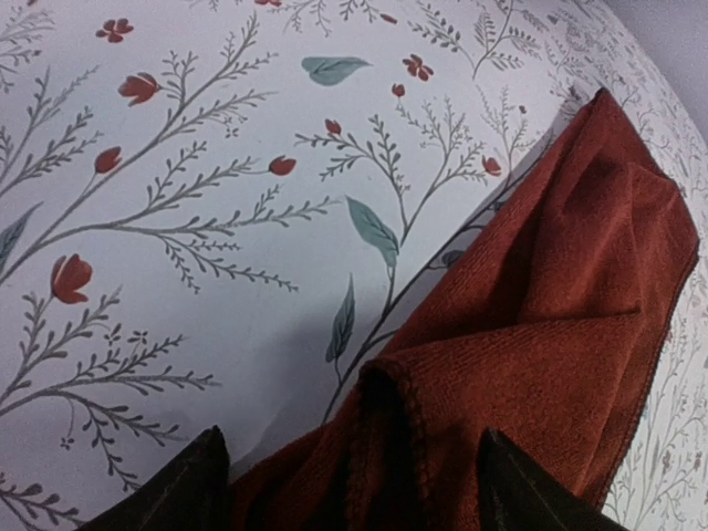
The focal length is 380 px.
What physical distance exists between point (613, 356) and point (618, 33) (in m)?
0.471

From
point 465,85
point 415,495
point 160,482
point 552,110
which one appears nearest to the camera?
point 160,482

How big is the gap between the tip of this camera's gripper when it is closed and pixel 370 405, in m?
0.014

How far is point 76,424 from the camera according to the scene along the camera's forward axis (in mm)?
82

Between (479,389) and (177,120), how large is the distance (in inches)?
5.19

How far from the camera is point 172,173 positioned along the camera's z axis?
0.370ft

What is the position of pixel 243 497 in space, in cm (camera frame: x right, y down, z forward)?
(-3.0, 6.6, 8.8)

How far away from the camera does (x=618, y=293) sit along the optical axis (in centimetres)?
14.0

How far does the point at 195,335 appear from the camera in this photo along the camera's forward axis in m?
0.103

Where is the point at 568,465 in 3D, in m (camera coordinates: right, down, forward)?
(0.074, 0.070, 0.101)

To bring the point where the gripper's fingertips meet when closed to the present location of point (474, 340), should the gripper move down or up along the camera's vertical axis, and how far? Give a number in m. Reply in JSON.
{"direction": "up", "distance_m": 0.029}

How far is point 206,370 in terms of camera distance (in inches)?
3.98

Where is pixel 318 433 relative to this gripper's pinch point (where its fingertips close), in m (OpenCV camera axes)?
(-0.010, -0.002, 0.008)

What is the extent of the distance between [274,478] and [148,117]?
0.124m

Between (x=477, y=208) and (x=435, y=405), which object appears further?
(x=477, y=208)

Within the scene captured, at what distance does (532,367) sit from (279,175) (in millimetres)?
105

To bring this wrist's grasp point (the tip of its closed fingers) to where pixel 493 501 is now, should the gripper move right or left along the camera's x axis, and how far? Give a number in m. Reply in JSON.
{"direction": "right", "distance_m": 0.036}

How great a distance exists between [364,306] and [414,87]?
0.105 metres

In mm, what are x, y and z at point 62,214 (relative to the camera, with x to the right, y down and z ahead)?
(-93, -15, 96)

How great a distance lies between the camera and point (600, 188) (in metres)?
0.154

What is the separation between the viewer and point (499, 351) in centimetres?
10.3

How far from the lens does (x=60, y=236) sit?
0.310 feet

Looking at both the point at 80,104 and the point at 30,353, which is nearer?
the point at 30,353

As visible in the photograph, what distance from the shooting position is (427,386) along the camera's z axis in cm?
9.1

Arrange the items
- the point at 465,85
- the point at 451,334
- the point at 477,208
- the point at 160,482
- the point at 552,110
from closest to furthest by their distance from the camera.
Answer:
the point at 160,482, the point at 451,334, the point at 477,208, the point at 465,85, the point at 552,110

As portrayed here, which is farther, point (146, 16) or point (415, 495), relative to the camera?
point (146, 16)

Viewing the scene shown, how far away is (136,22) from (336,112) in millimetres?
99
